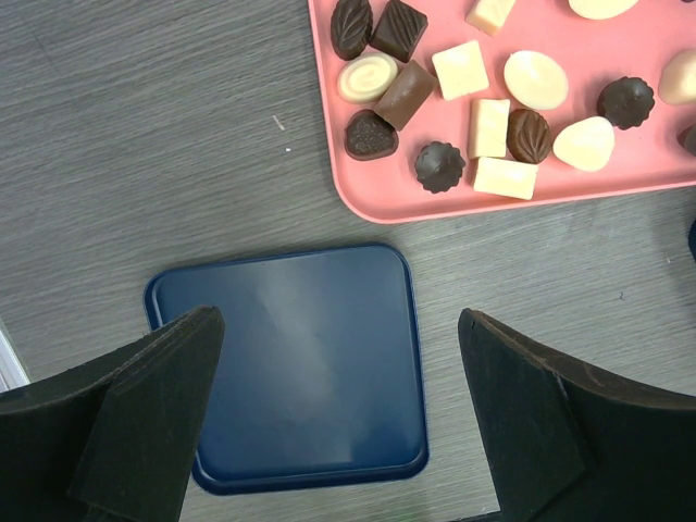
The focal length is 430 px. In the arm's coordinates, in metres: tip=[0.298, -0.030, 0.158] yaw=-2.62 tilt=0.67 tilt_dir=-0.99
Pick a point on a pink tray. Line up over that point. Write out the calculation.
Pink tray: at (632, 44)
Spot straight below the gripper: (351, 246)
Gap right in the picture ≈ 0.166 m
Gap up in the picture ≈ 0.124 m
Picture right, in the arm's axes = (cos(yaw), sin(yaw)) = (cos(-2.62), sin(-2.62)) = (-0.867, -0.498)
Picture up, in the arm's axes = (-sin(yaw), cos(yaw)) = (0.498, -0.867)
Move = gap right * picture right + gap up * picture up = 0.166 * (-0.867, -0.498) + 0.124 * (0.498, -0.867) = (-0.082, -0.190) m
Target = tip + move = (0.298, -0.030) + (-0.082, -0.190) = (0.216, -0.220) m
Length of the move = sqrt((-0.082)^2 + (-0.190)^2) = 0.207 m
Lined up to begin with (within 0.02 m)? 0.207 >= 0.02, so no
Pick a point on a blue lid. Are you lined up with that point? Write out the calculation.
Blue lid: at (318, 405)
Spot straight below the gripper: (351, 246)
Gap right in the picture ≈ -0.025 m
Gap up in the picture ≈ -0.123 m
Picture right, in the arm's axes = (cos(yaw), sin(yaw)) = (cos(-2.62), sin(-2.62)) = (-0.867, -0.498)
Picture up, in the arm's axes = (-sin(yaw), cos(yaw)) = (0.498, -0.867)
Move = gap right * picture right + gap up * picture up = -0.025 * (-0.867, -0.498) + (-0.123) * (0.498, -0.867) = (-0.040, 0.119) m
Target = tip + move = (0.298, -0.030) + (-0.040, 0.119) = (0.258, 0.089) m
Length of the move = sqrt((-0.040)^2 + 0.119^2) = 0.126 m
Lined up (within 0.02 m)? 0.126 >= 0.02, so no
